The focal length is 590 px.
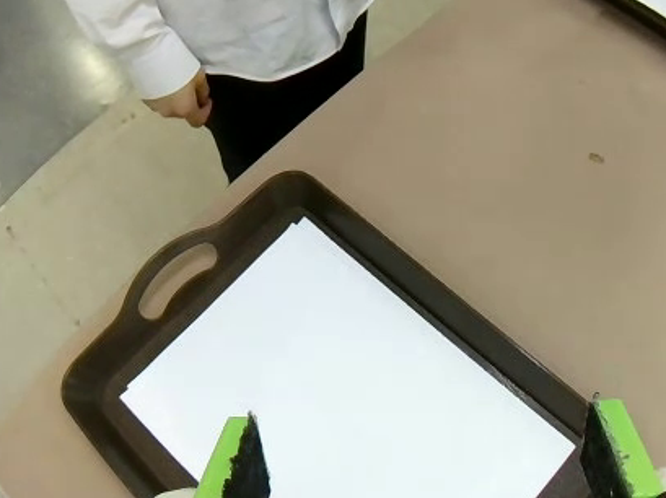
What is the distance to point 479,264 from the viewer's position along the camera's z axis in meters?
0.491

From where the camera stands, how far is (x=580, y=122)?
542 mm

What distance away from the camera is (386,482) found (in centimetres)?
42.0

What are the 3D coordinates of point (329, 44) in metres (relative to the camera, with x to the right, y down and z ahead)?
(-0.007, -0.254, 0.705)

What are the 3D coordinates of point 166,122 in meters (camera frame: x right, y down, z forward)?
(-0.481, -0.358, 1.626)

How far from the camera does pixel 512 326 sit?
467 millimetres

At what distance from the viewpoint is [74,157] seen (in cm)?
160.6

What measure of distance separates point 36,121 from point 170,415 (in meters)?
1.553

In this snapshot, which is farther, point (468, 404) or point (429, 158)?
point (429, 158)

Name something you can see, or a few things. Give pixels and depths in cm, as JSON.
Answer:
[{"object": "sheet", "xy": [360, 412], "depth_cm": 44.4}]

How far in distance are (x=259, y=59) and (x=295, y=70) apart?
0.052 meters

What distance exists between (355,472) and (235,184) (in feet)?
0.903

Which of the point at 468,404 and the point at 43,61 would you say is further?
the point at 43,61

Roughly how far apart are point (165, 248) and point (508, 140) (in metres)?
0.329

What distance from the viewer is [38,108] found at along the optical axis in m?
1.693

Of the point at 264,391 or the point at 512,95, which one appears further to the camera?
the point at 512,95

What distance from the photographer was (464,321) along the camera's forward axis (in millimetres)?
450

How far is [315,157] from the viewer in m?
0.546
